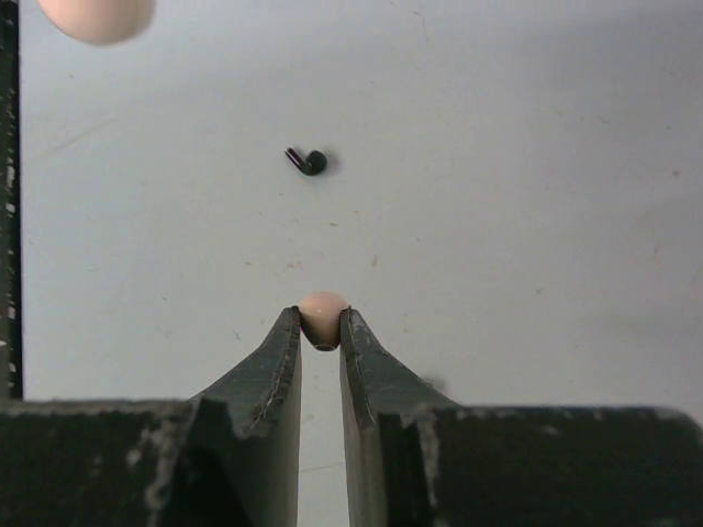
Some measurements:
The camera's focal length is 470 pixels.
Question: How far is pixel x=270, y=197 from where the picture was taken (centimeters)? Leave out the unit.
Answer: 32.5

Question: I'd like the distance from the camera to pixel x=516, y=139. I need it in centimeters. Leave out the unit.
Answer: 33.4

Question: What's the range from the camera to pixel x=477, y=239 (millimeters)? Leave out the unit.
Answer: 319

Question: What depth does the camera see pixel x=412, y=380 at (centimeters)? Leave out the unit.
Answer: 9.1

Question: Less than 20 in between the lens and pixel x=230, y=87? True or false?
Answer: true

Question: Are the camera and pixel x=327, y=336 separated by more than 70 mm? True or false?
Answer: true

